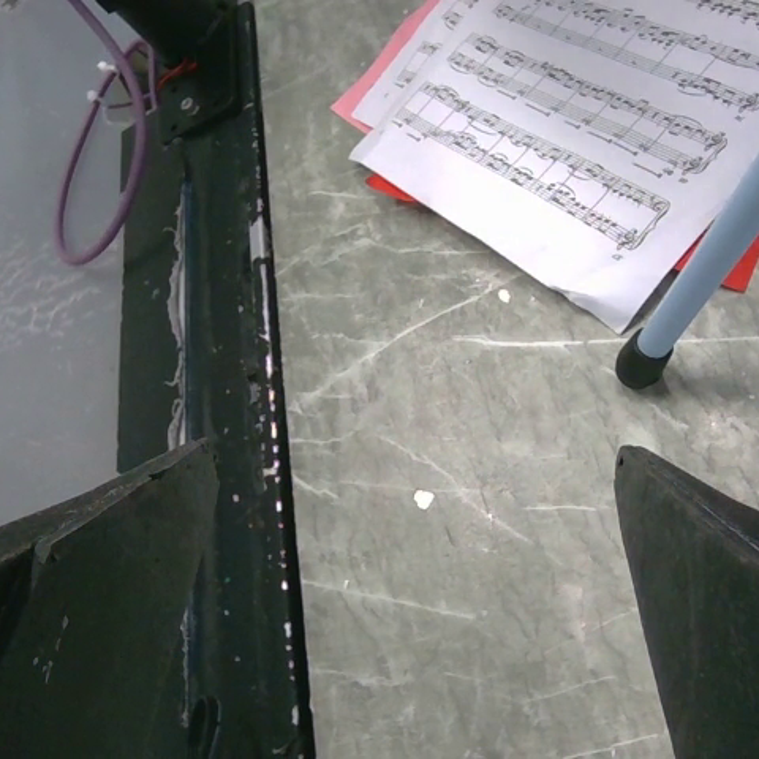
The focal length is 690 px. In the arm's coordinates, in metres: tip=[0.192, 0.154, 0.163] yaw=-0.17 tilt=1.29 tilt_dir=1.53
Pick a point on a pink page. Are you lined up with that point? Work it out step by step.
Pink page: at (347, 103)
Where the gripper would land if it went straight down: (586, 556)
Gap right in the picture ≈ -0.130 m
Gap up in the picture ≈ 0.293 m
Picture right, in the arm's axes = (cos(yaw), sin(yaw)) = (cos(-0.17), sin(-0.17)) = (0.986, -0.169)
Picture up, in the arm's axes = (-sin(yaw), cos(yaw)) = (0.169, 0.986)
Move = gap right · picture right + gap up · picture up = -0.130 · (0.986, -0.169) + 0.293 · (0.169, 0.986) = (-0.079, 0.311) m
Goal = tip + move = (0.192, 0.154) + (-0.079, 0.311) = (0.113, 0.465) m
Length of the move = √((-0.079)² + 0.311²) = 0.321 m
Lined up (within 0.02 m)? 0.321 ≥ 0.02, so no
